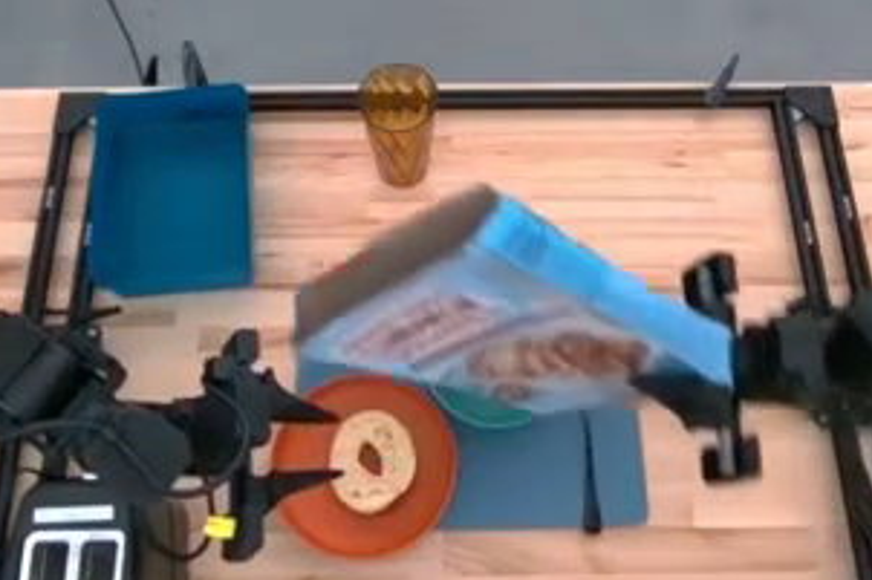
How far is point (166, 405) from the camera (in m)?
0.713
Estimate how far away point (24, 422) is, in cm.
65.6
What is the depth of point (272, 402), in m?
0.759
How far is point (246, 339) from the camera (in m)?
0.758
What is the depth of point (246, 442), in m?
0.675
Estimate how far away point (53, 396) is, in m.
0.667
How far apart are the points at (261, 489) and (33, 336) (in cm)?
20.5
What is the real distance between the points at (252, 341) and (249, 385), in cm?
7.8
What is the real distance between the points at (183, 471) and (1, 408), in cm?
14.0
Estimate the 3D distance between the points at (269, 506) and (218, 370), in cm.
11.4
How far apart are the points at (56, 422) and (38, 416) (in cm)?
2.1
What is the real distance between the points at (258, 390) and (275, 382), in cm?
6.6
